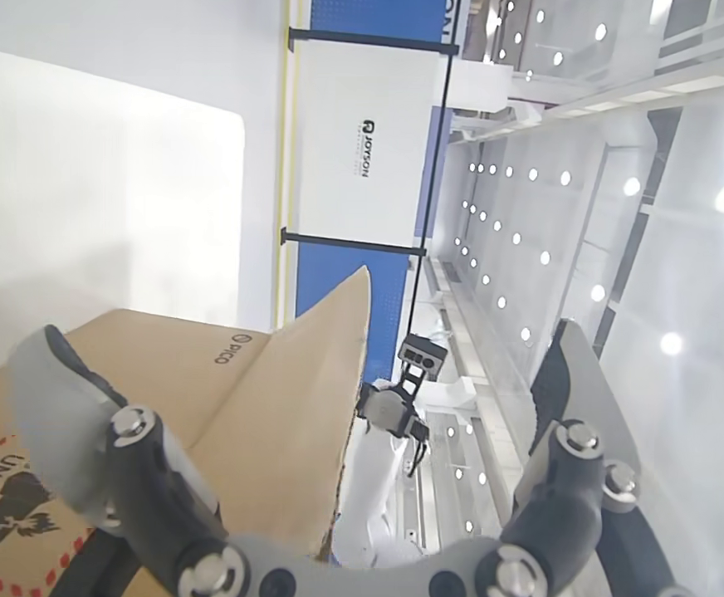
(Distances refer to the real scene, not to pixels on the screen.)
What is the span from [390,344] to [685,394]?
127.45 inches

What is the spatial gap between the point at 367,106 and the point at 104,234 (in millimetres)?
2684

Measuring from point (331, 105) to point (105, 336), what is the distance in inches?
108.72

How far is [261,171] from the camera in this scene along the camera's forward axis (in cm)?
256.8

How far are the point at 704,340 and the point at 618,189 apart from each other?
2.27 meters

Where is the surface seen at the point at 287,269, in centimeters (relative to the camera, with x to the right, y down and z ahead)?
(-60.2, -23.4, 324.1)

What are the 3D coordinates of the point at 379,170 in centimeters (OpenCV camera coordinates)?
(12.8, -91.3, 286.2)

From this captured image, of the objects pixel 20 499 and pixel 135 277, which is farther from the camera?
pixel 135 277

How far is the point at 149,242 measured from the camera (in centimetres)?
44.4

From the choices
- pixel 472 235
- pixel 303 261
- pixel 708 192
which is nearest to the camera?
pixel 303 261

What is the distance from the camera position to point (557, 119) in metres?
6.02

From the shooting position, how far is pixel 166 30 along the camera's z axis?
1.37m

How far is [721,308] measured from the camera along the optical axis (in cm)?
376.9

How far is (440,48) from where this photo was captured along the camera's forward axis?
259.4 centimetres

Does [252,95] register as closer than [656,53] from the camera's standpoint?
Yes

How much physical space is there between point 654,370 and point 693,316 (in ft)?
2.38

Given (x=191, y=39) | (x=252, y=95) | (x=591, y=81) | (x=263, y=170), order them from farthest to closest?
(x=591, y=81) > (x=263, y=170) > (x=252, y=95) > (x=191, y=39)

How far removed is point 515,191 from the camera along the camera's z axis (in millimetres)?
7163

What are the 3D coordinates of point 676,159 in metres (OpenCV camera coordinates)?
(3.652, -1.616, 4.459)

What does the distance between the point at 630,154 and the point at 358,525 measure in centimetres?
598.5

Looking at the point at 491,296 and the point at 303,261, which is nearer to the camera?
the point at 303,261

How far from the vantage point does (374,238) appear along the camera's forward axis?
121.16 inches

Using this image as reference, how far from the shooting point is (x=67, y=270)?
324 mm
